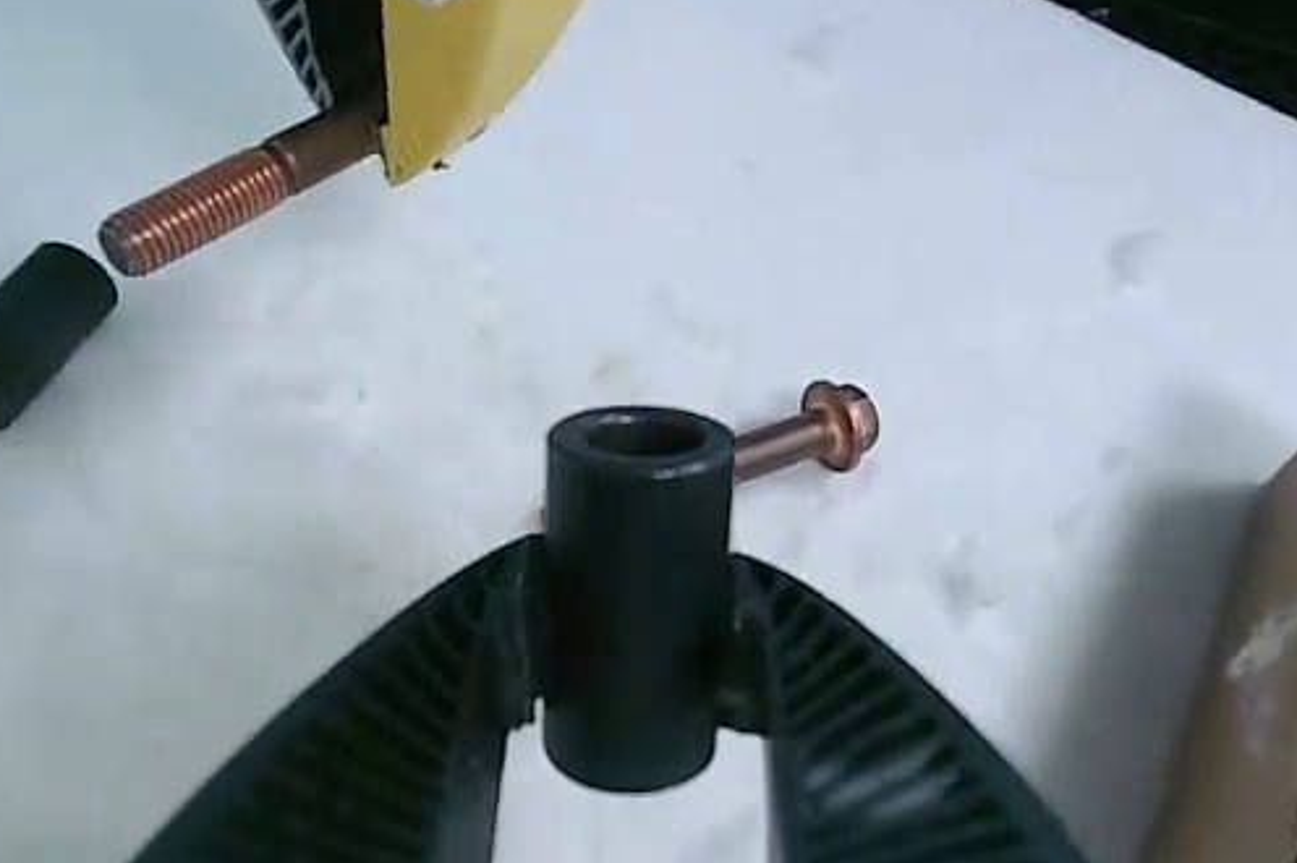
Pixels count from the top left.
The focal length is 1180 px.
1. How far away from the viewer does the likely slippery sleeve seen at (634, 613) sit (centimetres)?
around 12.9 cm
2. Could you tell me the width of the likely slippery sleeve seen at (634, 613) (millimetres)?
around 21 mm
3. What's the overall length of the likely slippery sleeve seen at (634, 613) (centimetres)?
around 4.4 cm
